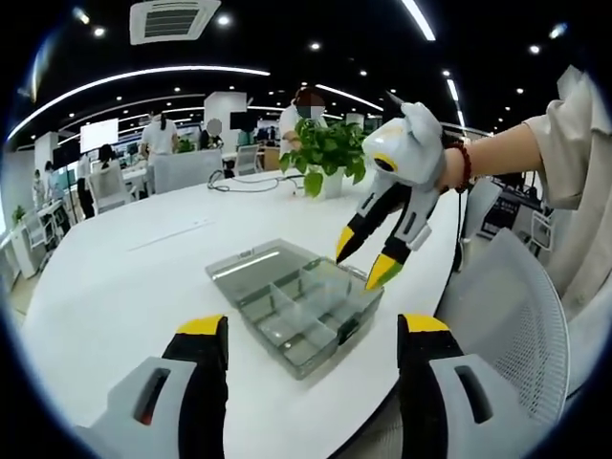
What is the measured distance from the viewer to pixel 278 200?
0.73 meters

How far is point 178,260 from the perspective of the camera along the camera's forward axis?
357mm

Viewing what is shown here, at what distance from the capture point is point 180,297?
10.43 inches

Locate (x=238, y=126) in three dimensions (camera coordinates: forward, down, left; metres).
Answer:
(3.359, -1.968, 1.394)

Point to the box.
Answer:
[296, 301]

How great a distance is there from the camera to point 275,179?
1.08 meters

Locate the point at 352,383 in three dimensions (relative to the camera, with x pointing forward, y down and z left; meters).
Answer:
(0.168, 0.168, -0.045)

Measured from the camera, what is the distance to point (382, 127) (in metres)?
0.17

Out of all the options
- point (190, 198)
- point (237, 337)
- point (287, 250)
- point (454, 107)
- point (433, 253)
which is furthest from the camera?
point (454, 107)

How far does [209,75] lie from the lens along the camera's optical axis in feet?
11.06

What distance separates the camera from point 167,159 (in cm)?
89.5

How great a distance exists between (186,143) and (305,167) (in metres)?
2.88

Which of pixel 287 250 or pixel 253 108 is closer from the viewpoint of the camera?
pixel 287 250

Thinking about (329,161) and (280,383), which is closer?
(280,383)

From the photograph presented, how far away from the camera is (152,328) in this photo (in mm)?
197

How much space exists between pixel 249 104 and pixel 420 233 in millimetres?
6329

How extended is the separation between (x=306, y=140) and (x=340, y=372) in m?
0.71

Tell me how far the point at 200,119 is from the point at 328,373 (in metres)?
6.67
